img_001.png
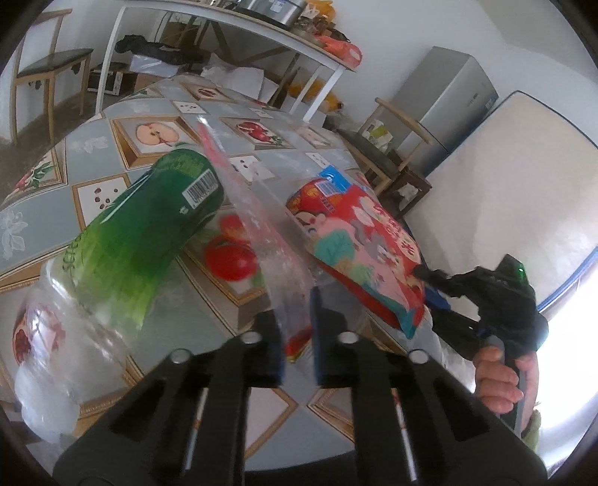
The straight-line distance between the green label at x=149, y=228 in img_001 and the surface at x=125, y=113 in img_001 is 0.301m.
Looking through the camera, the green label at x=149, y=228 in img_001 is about 0.107m away.
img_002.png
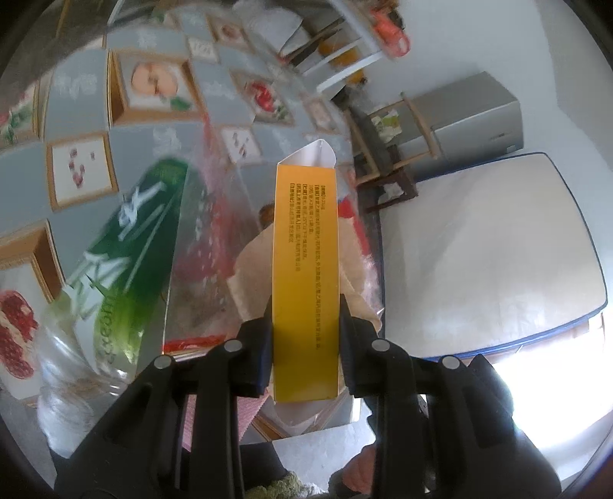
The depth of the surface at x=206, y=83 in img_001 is 0.506m.
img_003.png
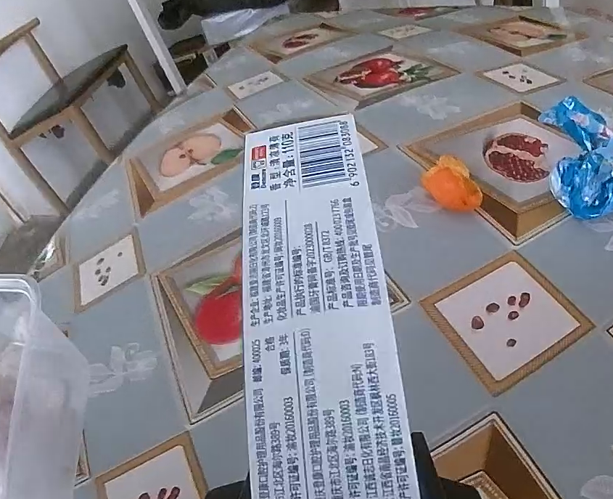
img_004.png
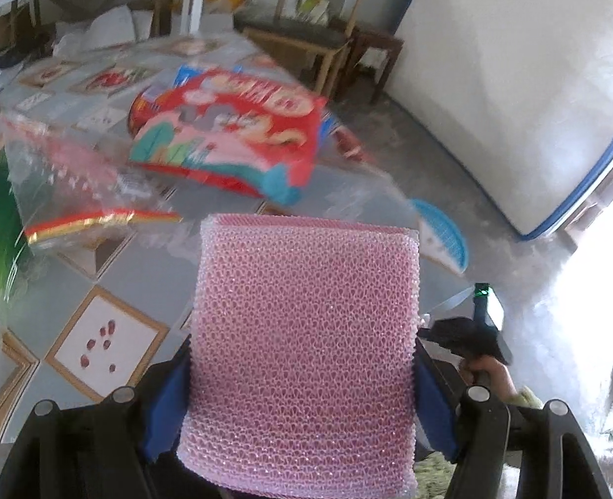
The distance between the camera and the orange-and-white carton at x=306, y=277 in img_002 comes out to 0.104m.
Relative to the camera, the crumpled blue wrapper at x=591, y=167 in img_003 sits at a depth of 0.219m.
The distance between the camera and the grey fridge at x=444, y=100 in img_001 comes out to 1.376m.
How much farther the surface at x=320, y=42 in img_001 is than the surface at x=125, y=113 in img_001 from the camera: 0.462m.
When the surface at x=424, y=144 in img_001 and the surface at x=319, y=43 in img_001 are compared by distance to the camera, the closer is the surface at x=319, y=43 in img_001.
